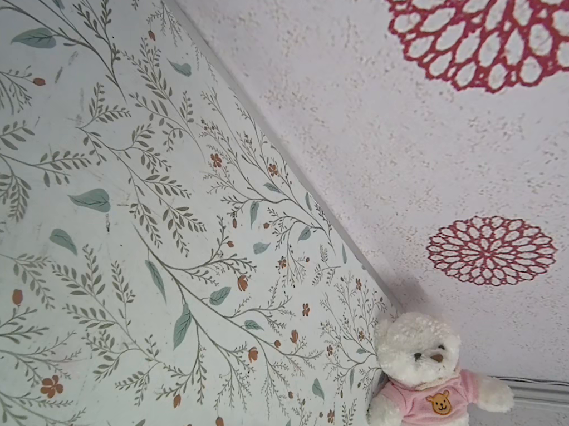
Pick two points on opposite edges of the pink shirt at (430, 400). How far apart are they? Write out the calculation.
True size: about 13.3 cm
Edges: (396, 405), (477, 394)
Apparent size = sqrt((477 - 396)^2 + (405 - 394)^2) = 82 px
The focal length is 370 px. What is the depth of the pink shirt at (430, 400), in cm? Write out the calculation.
Distance from the camera = focal length * true size / apparent size = 370 * 13.3 / 82 = 60.0 cm
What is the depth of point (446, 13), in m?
0.340
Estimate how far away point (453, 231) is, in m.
0.560
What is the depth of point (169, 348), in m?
0.342
